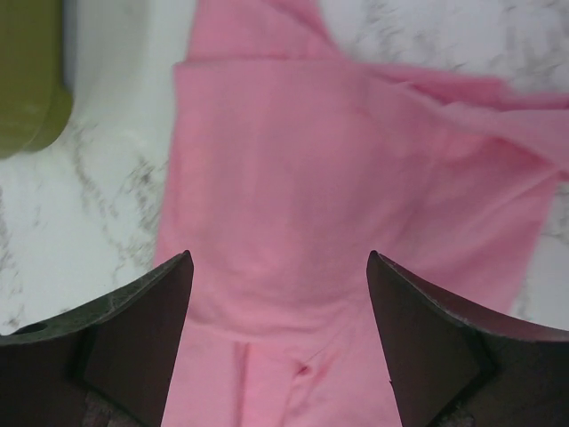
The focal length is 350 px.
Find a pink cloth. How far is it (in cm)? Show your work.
Position in the image: (338, 178)
Endpoints: (163, 213), (546, 213)
Span in pixels = 546 − 163 = 383 px
Real span ≈ 25.2 cm
Distance = focal length × real span / span in pixels = 350 × 25.2 / 383 = 23.0 cm
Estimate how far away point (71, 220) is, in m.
0.29
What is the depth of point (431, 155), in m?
0.21
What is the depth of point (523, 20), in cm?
19.7
